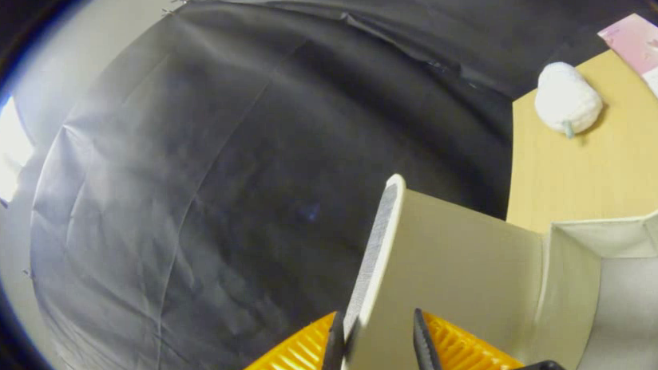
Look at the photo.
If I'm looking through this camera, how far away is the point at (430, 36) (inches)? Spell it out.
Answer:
twenty-five inches
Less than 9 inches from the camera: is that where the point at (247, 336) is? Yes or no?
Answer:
no
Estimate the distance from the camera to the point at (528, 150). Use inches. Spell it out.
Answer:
nineteen inches
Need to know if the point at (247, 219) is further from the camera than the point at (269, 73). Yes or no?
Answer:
no
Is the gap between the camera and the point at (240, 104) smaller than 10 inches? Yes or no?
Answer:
no
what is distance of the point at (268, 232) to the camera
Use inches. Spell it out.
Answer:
twenty-one inches
